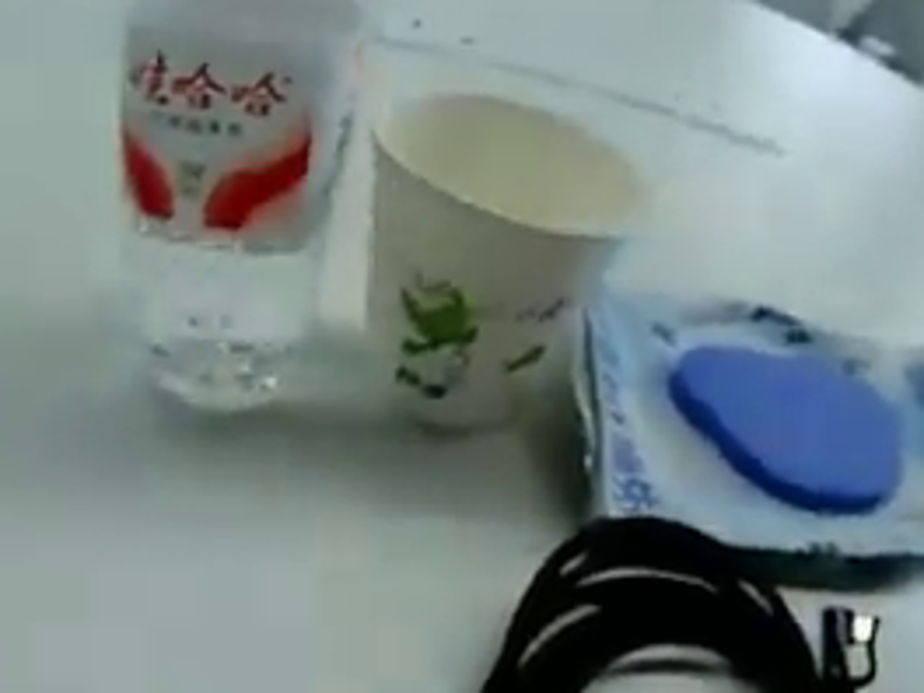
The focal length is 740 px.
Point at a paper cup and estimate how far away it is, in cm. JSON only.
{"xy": [477, 295], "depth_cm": 18.0}
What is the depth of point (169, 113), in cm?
13.6
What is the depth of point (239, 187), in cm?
15.0
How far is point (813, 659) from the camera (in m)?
0.185
